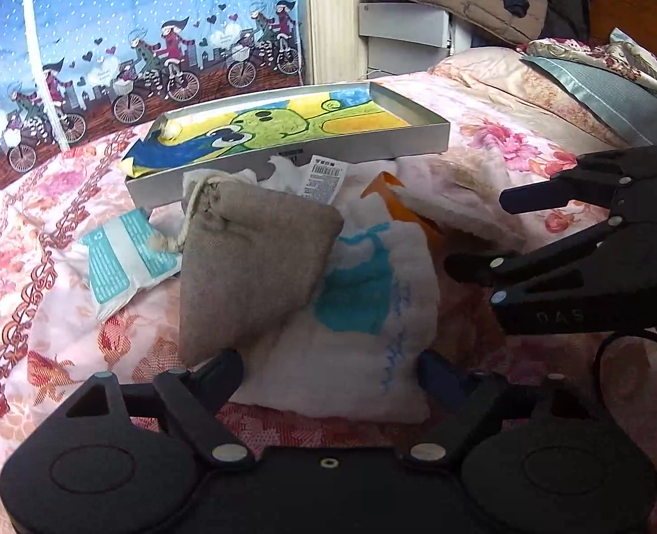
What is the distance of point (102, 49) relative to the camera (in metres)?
0.700

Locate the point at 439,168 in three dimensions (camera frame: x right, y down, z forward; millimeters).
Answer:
(124, -111, 353)

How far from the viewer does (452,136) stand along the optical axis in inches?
17.02

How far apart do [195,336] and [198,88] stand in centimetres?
110.6

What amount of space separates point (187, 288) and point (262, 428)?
3.08 inches

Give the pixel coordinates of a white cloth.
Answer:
(362,324)

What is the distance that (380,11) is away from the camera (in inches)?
36.23

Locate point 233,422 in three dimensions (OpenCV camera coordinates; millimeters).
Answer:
(-49, 79, 155)

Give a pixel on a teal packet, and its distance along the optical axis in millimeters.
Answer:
(123,261), 216 millimeters

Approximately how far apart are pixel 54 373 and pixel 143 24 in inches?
42.14

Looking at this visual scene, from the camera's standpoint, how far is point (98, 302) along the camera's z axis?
0.201 metres

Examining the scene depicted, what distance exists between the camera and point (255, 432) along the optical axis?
0.496 ft

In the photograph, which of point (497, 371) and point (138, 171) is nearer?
point (497, 371)

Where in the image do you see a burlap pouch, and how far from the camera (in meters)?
[245,270], 0.148 meters

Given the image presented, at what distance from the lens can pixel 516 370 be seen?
17.2cm

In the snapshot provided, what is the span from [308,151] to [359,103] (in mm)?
268

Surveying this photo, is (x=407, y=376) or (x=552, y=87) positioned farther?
(x=552, y=87)

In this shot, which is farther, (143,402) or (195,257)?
(195,257)

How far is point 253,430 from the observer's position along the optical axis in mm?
153

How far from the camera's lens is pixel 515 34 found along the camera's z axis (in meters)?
0.689
